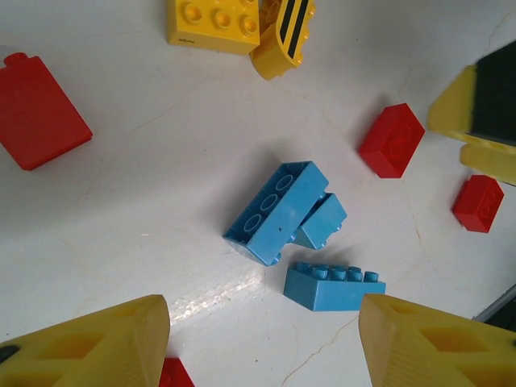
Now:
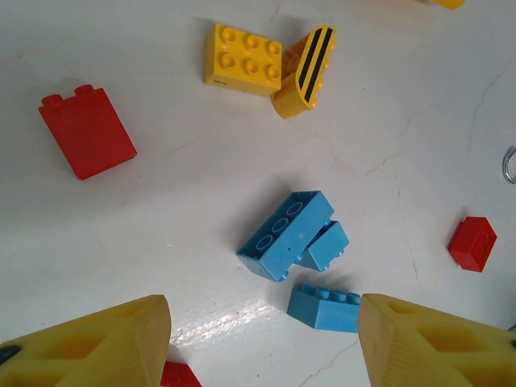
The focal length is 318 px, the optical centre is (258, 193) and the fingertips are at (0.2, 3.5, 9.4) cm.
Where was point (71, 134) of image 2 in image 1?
[4, 116]
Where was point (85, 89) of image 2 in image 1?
[16, 59]
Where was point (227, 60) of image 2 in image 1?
[192, 13]
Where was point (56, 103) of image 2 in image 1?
out of view
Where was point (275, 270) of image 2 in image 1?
[265, 254]
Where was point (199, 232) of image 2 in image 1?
[178, 217]
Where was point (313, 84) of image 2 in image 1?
[297, 36]
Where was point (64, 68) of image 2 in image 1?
out of view
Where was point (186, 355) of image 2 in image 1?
[177, 348]
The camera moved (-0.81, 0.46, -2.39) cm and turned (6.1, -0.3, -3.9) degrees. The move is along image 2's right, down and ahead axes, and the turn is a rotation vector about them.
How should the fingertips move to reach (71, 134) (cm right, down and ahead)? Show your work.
Same point in image 1: (4, 116)
Lens distortion: small
With the camera's turn undone = (4, 116) rotated by (-6.1, 0.3, 3.9) degrees = (17, 135)
Parallax in x = 17 - 71 = -54 px
Pixels from centre = 17 - 258 = -241 px
Depth = (focal length · move right - pixels from centre · move ahead) / parallax = (318 · (-0.81) - (-241) · (-2.39)) / (-54) = (-257.58 - 575.99) / (-54) = -833.57 / (-54) = 15.4 cm
Right of the camera ≈ -9.2 cm
Down from the camera ≈ -2.9 cm
From the fingertips = (right, down, depth) - fingertips = (-9.2, -2.9, 15.4) - (0.2, 3.5, 9.4) = (-9.4, -6.4, 6.0) cm
Would the fingertips close on that exact spot? no
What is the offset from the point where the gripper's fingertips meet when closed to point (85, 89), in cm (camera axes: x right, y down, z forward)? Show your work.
Same point in image 1: (16, 59)
Lens distortion: small
With the camera's turn undone = (16, 59) rotated by (-6.1, 0.3, 3.9) degrees = (36, 83)
Parallax in x = 36 - 85 = -49 px
Pixels from centre = 36 - 258 = -222 px
Depth = (focal length · move right - pixels from centre · move ahead) / parallax = (318 · (-0.81) - (-222) · (-2.39)) / (-49) = (-257.58 - 530.58) / (-49) = -788.16 / (-49) = 16.1 cm
Right of the camera = (x - centre x) · depth / focal length = (85 - 258) · 16.1 / 318 = -8.8 cm
Down from the camera = (y - centre y) · depth / focal length = (89 - 193) · 16.1 / 318 = -5.3 cm
From the fingertips = (right, down, depth) - fingertips = (-8.8, -5.3, 16.1) - (0.2, 3.5, 9.4) = (-9.0, -8.8, 6.7) cm
Would the fingertips close on that exact spot? no
